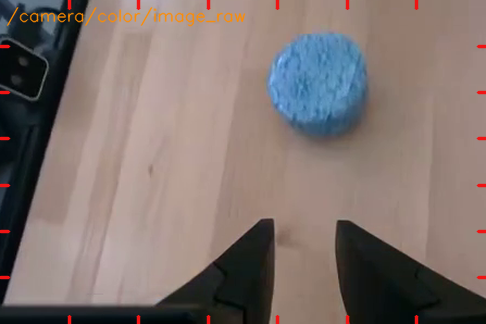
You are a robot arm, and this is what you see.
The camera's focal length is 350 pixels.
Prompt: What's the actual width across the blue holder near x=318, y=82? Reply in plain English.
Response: Probably around 59 millimetres.

